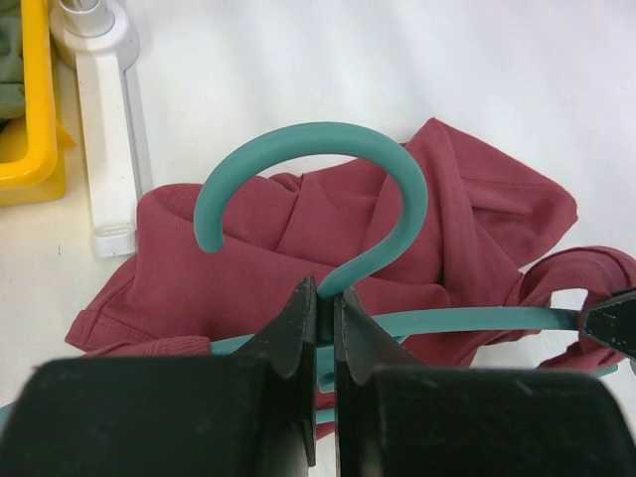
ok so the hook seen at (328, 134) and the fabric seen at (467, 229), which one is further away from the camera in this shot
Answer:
The fabric
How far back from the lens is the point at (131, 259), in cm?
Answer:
25.3 cm
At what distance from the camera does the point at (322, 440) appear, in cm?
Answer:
25.5 cm
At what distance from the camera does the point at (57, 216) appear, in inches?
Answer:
10.6 in
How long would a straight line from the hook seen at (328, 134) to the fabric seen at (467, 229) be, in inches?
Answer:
9.1 in
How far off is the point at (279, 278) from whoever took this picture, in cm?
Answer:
23.7 cm
